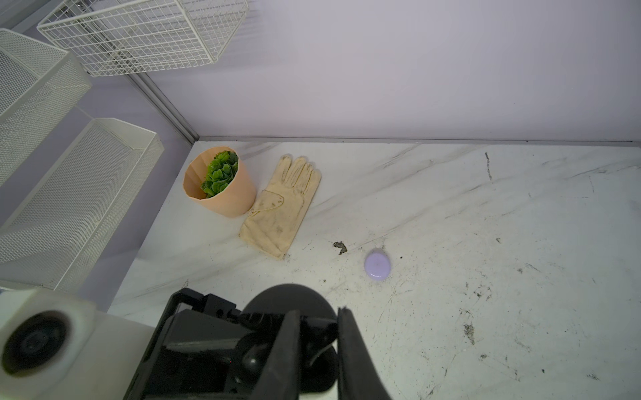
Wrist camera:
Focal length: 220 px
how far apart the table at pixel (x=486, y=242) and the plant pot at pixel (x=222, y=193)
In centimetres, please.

52.8

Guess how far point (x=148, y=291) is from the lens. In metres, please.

0.528

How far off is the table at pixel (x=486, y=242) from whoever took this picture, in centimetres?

43.2

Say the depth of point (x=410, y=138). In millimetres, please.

594

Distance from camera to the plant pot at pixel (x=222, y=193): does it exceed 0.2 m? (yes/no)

yes

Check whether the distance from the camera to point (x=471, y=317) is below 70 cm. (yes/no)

yes

